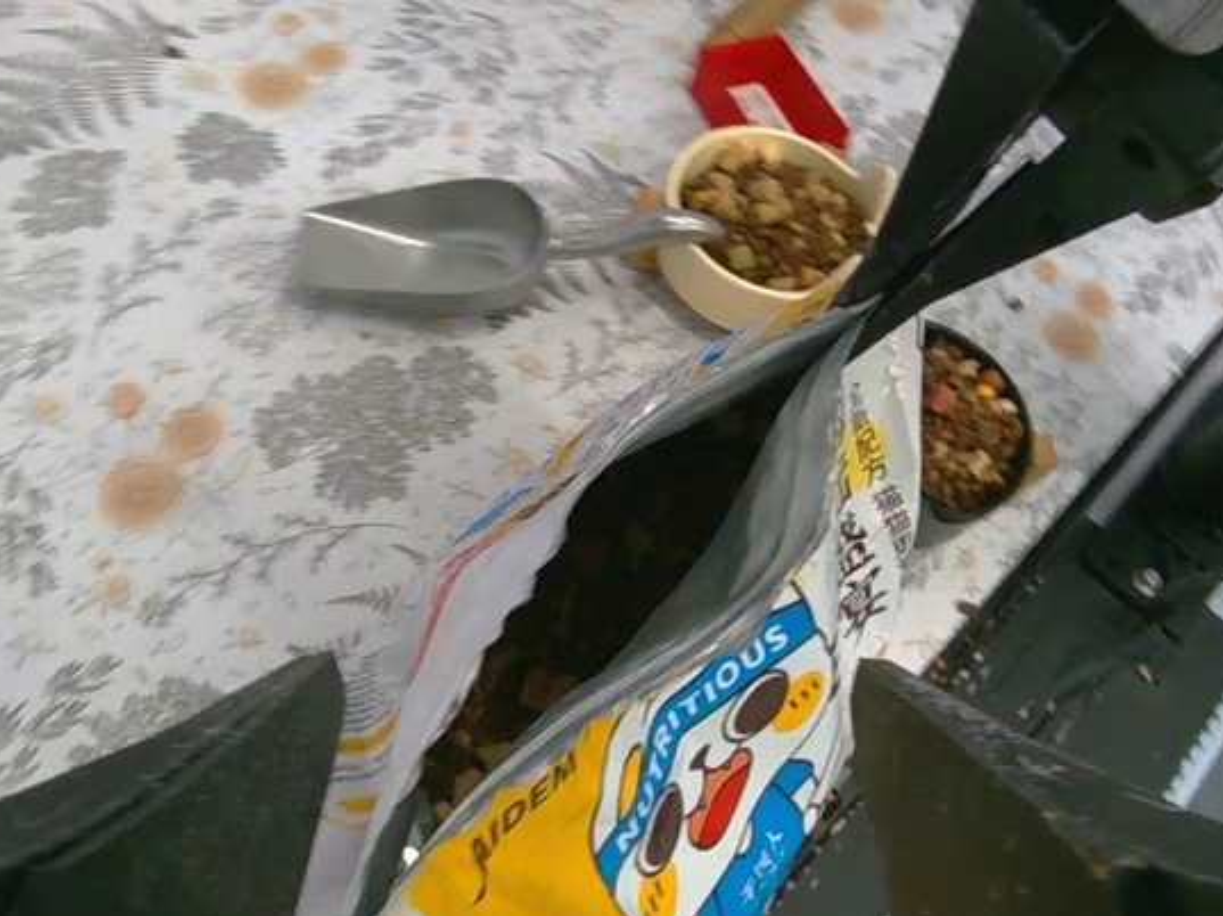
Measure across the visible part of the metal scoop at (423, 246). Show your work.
Actual span ≈ 19.7 cm
Edge pixels: (297, 246), (654, 246)
Span in the image = 654 - 297 = 357 px
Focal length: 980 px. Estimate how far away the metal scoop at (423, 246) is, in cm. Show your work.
Depth = focal length * actual span / span in the image = 980 * 19.7 / 357 = 54.1 cm
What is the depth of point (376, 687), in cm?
46.3
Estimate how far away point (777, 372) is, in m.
0.263
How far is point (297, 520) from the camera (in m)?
0.490
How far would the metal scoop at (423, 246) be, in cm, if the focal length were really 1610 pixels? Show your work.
Depth = focal length * actual span / span in the image = 1610 * 19.7 / 357 = 88.8 cm
